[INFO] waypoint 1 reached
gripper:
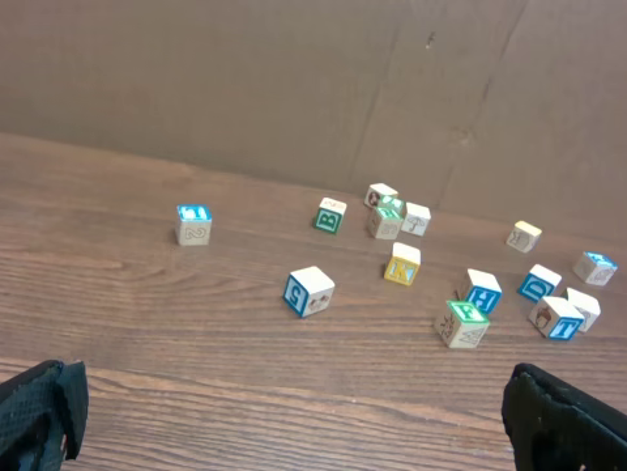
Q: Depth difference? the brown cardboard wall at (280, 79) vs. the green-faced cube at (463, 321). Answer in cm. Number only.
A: 18.3
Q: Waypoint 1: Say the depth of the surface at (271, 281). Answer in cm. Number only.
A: 41.2
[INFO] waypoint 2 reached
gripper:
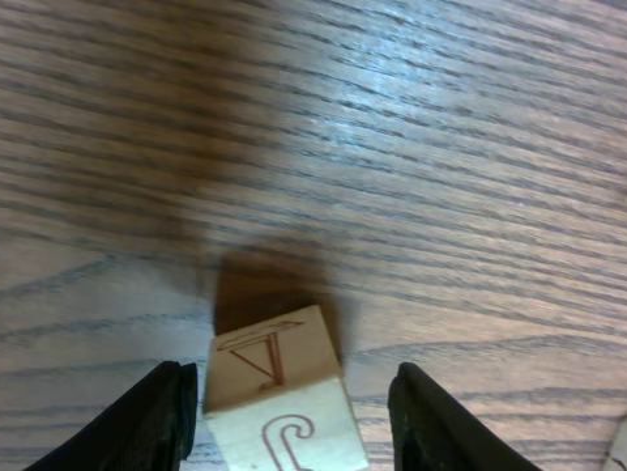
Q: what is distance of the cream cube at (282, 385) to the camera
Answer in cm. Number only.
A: 9.1
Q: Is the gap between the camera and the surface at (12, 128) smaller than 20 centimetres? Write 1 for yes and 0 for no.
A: 1
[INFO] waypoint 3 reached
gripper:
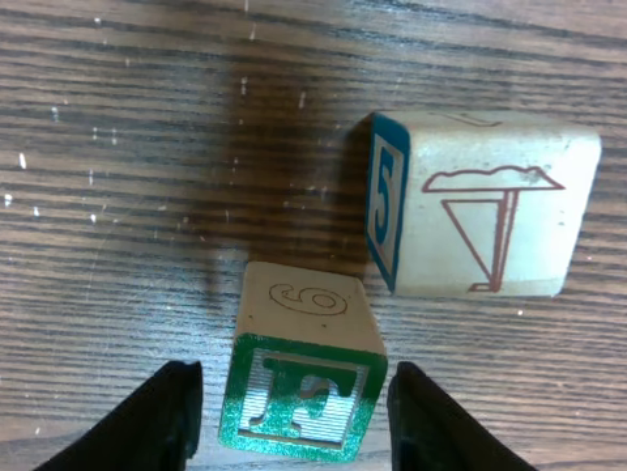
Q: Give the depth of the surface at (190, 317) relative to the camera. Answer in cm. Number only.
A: 11.1
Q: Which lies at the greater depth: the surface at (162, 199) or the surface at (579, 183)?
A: surface at (162, 199)
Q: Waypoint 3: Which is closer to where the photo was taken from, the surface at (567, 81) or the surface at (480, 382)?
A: surface at (567, 81)
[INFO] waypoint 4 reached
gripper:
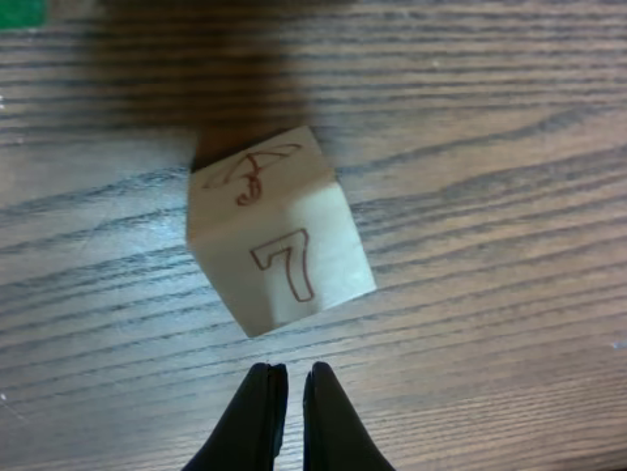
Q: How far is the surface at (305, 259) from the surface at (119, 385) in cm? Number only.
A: 9.2
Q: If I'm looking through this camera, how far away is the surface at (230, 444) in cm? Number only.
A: 5.9
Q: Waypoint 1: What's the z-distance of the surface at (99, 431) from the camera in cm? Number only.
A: 24.1
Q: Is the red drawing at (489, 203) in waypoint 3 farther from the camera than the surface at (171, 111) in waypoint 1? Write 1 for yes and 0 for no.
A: 0
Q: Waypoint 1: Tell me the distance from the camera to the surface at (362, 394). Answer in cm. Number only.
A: 32.0
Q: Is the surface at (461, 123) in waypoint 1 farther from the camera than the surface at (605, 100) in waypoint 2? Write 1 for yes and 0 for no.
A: 1
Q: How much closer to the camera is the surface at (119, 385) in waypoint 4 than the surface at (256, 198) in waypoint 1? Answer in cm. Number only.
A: 42.8
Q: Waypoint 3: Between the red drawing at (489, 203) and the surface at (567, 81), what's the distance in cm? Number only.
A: 4.5
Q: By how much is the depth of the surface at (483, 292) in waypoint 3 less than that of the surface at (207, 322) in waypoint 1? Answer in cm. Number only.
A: 26.4
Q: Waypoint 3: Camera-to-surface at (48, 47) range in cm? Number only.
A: 8.4
